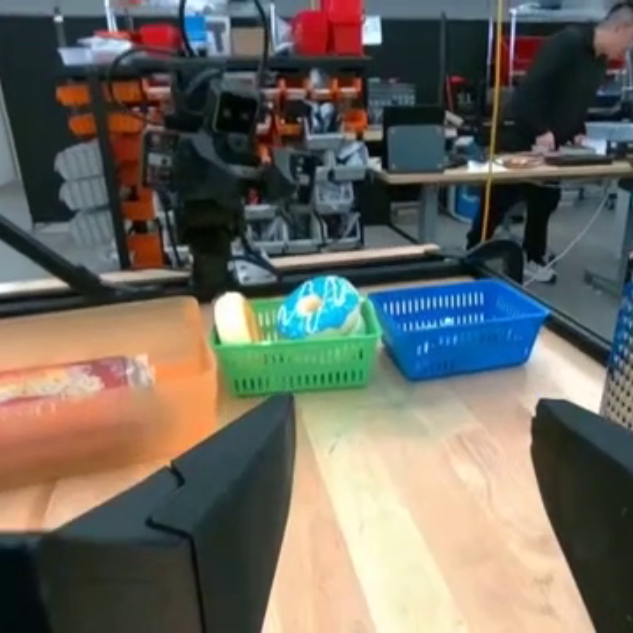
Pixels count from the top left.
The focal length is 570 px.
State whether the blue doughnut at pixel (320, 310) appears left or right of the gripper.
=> I'm going with left.
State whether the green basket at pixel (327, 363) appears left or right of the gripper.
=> I'm going with left.
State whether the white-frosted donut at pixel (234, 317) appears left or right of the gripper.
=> I'm going with left.
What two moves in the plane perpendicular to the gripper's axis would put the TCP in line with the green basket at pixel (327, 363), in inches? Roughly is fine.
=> Shift 1 in left and 6 in down.
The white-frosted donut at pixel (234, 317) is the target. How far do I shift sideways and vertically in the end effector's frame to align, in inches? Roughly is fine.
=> Shift 5 in left and 5 in down.
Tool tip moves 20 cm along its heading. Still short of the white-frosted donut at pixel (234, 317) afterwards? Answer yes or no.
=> Yes.
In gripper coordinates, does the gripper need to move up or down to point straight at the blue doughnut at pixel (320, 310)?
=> Go down.
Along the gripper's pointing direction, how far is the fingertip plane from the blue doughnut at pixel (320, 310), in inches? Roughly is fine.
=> It's 15 in.
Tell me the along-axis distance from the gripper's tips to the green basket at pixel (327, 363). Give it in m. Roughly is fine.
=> Approx. 0.37 m.
